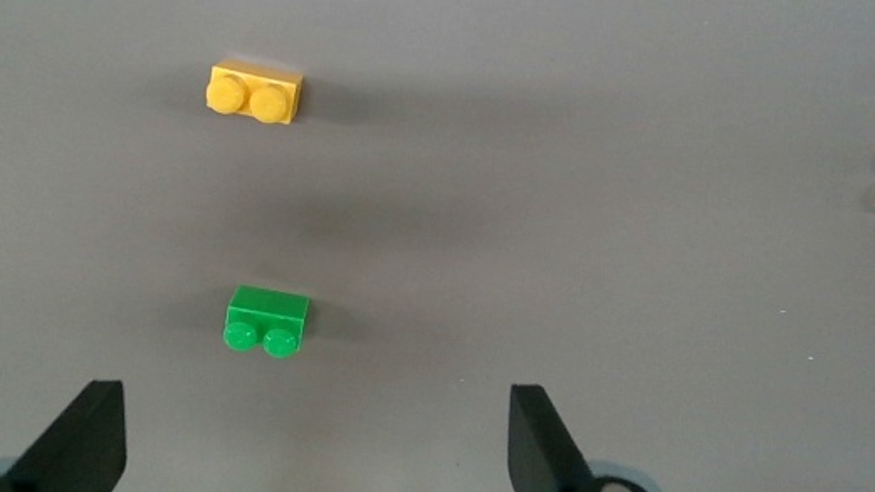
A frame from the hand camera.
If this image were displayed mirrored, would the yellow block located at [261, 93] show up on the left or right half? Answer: right
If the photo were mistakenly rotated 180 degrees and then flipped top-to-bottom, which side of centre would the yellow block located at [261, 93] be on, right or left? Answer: right
